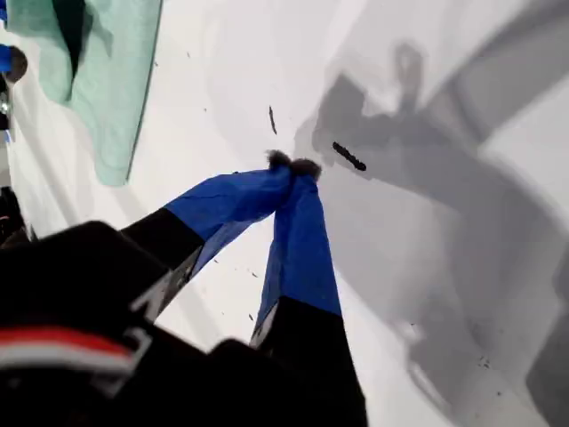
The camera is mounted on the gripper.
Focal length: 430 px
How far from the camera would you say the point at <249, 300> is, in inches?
10.1 in
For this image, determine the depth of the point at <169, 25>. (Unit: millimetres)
236 mm
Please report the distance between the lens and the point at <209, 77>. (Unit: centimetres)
22.4 cm
